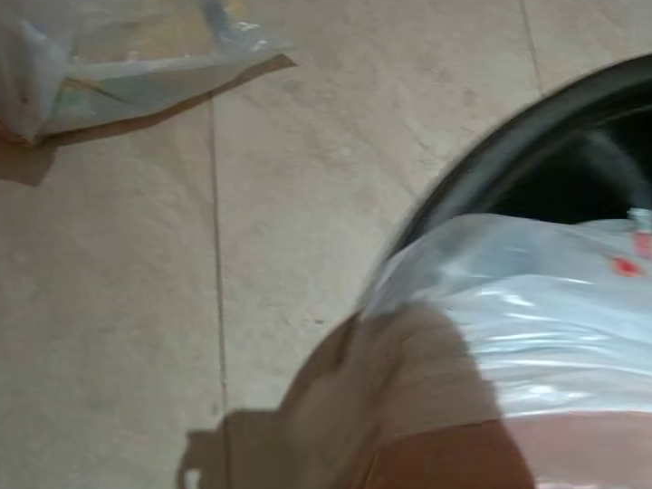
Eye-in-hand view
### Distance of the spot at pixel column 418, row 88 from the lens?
The depth is 22.2 inches.

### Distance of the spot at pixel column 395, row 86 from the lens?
The depth is 22.2 inches.

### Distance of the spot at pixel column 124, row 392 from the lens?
The depth is 18.6 inches.

